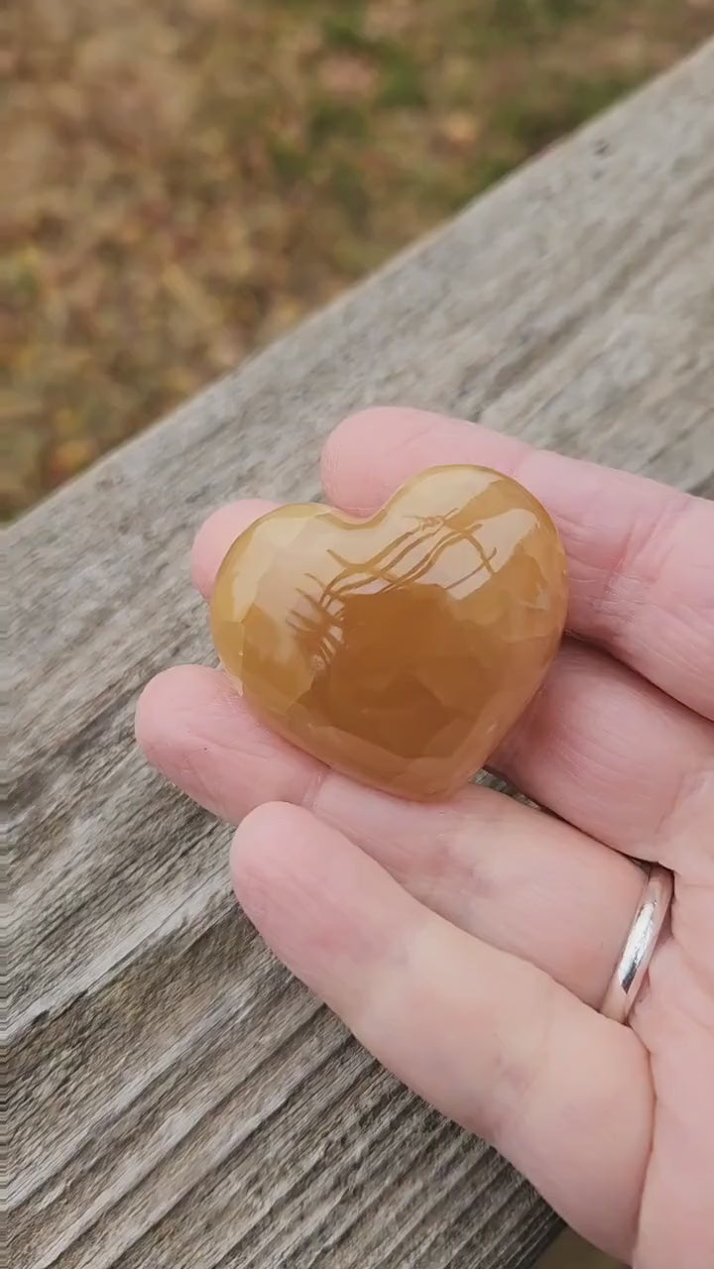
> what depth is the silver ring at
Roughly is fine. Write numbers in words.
two hundred twenty-five millimetres
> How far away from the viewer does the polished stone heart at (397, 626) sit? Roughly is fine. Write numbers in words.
two hundred twenty-one millimetres
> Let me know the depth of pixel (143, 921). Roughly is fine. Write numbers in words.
two hundred thirty-six millimetres
